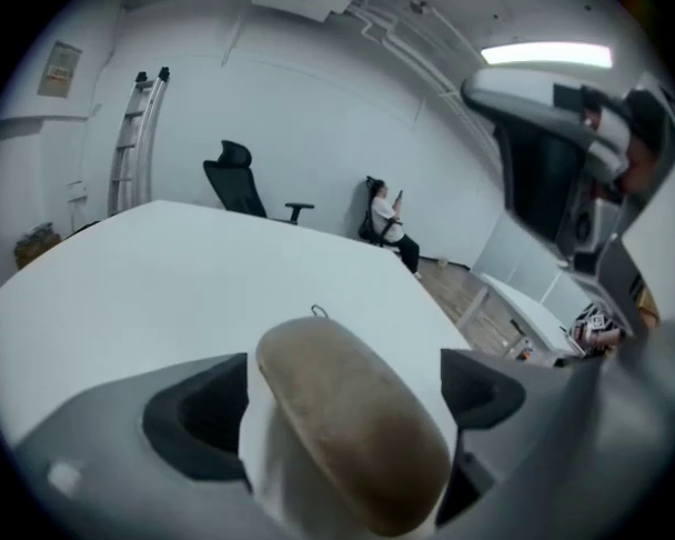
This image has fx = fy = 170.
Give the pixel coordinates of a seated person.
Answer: (388,221)
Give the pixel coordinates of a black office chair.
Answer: (241,180)
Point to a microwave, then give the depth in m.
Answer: can't see any microwave
